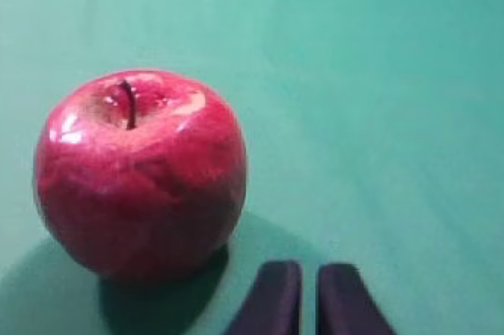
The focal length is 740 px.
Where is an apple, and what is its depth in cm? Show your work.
Pixel: (141, 153)
Opposite edges: (33, 176), (245, 176)
Size in pixels = 245 - 33 = 212 px
Actual size ~ 7.5 cm
Distance from the camera = focal length * actual size / size in pixels = 740 * 7.5 / 212 = 26.2 cm
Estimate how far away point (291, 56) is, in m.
0.420
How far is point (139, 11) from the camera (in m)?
0.463
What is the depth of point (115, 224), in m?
0.252
